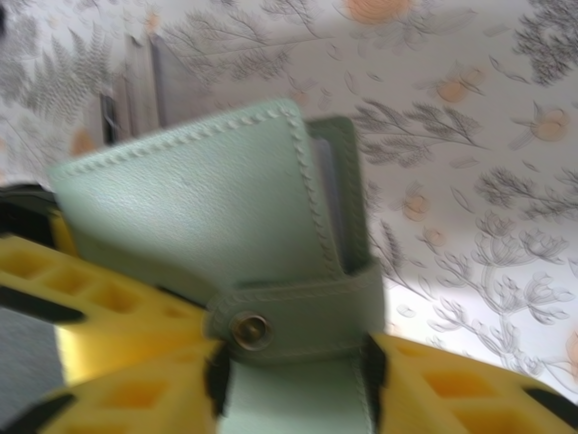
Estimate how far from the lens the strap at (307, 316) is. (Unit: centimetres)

8.6 cm

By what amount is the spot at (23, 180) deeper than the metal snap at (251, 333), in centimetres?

29.8 cm

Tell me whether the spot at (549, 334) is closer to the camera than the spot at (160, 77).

Yes

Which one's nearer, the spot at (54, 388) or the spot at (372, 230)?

The spot at (54, 388)

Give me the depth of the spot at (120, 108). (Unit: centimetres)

21.2 cm

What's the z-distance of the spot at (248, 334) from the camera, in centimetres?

8.6 cm

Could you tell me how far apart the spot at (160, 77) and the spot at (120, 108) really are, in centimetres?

4.1 cm

